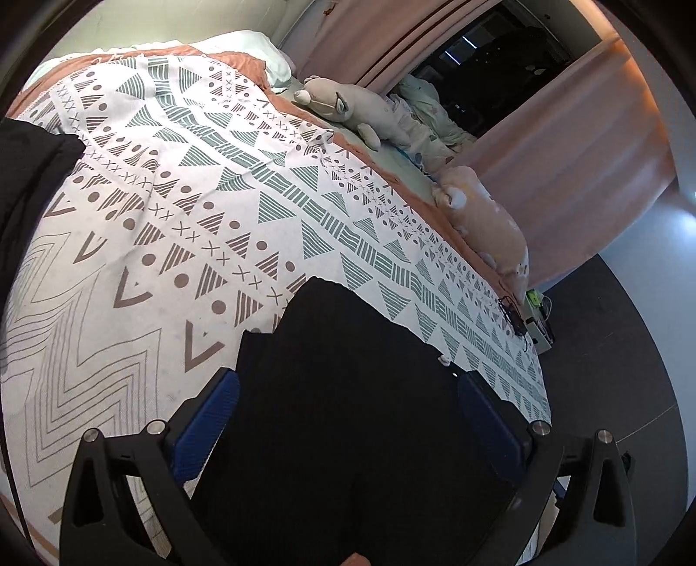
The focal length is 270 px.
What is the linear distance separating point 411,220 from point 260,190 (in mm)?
435

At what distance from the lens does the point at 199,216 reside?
0.274m

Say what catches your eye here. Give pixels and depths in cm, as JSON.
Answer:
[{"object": "black garment", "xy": [348, 392], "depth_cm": 24.8}, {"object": "patterned bedspread", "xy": [195, 196], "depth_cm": 28.6}, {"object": "orange pillow", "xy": [486, 217], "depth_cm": 93.6}]

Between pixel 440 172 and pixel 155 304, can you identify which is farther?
pixel 440 172

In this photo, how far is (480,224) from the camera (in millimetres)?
931

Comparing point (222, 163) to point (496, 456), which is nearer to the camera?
point (496, 456)

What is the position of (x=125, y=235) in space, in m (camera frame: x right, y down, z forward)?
(-0.212, -0.056, 0.187)

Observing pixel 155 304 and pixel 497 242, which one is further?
pixel 497 242

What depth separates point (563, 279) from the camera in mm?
1692

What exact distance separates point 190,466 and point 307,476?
14.5 centimetres

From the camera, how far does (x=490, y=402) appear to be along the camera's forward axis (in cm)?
7.9

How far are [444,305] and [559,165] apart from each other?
1.424 metres

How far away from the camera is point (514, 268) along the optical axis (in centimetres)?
99.9

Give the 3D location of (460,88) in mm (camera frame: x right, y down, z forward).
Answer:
(843, -1528, 1406)

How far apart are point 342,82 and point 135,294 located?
1.436 metres

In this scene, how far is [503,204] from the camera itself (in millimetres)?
1328

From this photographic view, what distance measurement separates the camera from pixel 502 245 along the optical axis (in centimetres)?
96.8

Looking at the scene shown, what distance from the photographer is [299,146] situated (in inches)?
20.35
